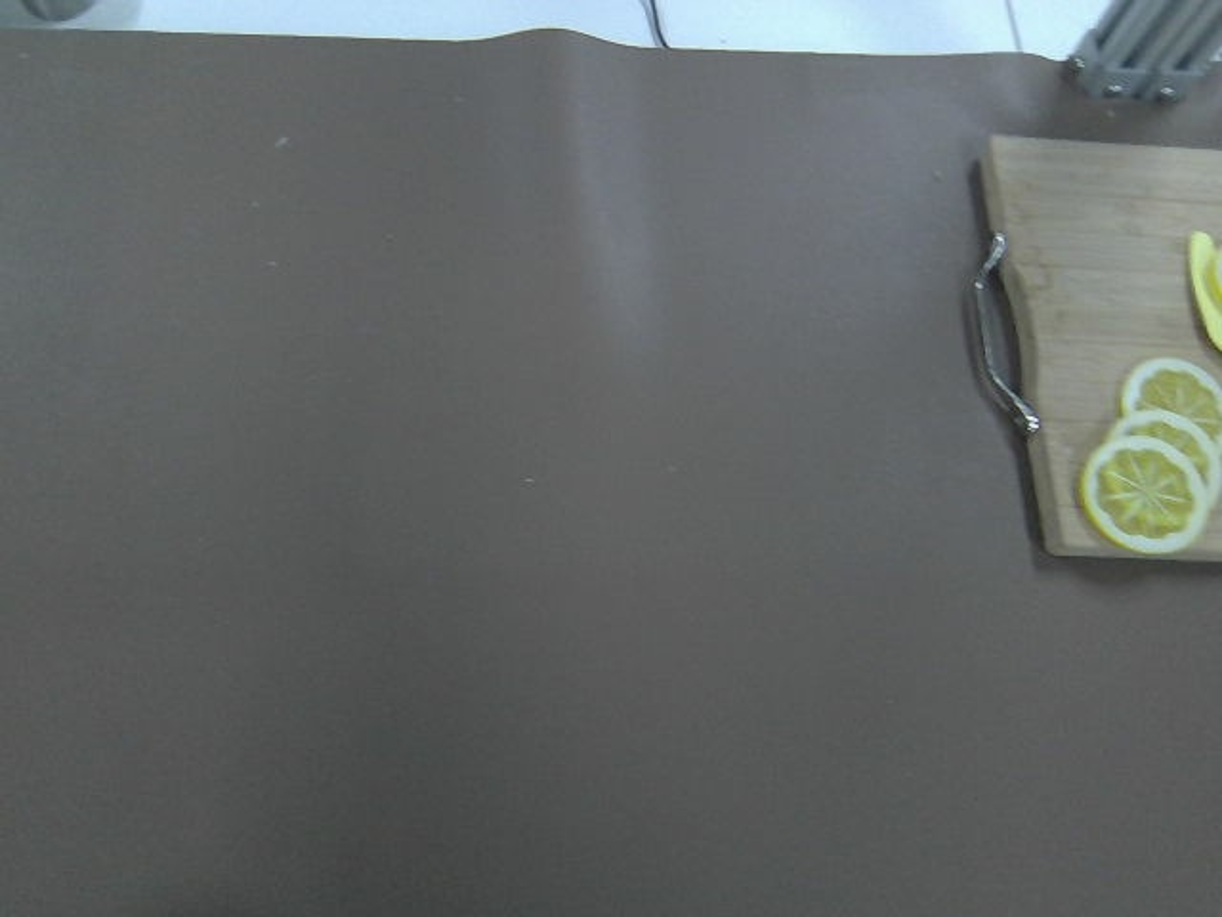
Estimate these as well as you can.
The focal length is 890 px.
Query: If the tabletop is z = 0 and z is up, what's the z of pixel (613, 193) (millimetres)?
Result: Its height is 0 millimeters.
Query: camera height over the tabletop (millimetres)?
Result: It's 414 millimeters up.
